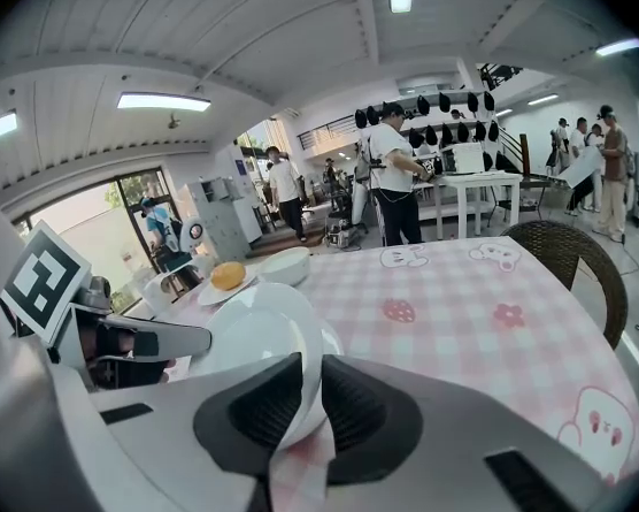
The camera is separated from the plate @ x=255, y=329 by 14.2 centimeters.
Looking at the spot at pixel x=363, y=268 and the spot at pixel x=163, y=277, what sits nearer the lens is the spot at pixel x=363, y=268.
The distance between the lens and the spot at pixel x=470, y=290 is 17.0 centimeters.
